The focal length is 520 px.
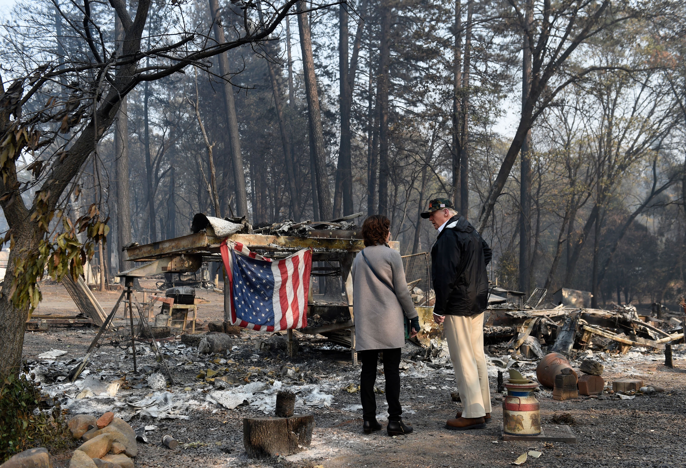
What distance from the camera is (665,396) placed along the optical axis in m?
6.38

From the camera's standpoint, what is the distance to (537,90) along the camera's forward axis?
53.3ft

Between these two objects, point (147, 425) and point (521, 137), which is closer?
point (147, 425)

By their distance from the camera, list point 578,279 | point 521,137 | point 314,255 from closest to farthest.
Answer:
1. point 314,255
2. point 521,137
3. point 578,279

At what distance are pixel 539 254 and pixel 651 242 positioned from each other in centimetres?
705

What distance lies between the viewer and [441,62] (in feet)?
78.6

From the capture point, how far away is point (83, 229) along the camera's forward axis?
357cm

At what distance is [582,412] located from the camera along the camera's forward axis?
18.6 feet

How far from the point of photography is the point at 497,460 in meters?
4.06

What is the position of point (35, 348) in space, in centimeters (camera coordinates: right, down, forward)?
(-612, 227, 1027)

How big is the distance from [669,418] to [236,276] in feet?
18.4

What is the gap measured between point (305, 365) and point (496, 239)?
52.8 meters

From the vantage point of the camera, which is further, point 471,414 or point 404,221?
point 404,221

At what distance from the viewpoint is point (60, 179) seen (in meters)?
4.70

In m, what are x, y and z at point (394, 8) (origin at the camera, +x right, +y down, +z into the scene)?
(2.94, -12.76, 29.25)

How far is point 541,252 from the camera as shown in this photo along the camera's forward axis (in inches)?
1671

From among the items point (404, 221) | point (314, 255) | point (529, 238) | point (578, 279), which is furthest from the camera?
point (404, 221)

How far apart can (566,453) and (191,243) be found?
544 centimetres

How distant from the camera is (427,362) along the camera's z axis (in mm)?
9547

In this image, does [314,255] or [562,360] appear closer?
[562,360]

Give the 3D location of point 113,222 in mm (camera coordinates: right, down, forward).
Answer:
(-19847, -963, 44625)

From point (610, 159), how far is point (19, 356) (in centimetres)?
2543

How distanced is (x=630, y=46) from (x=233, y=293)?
22.3 metres
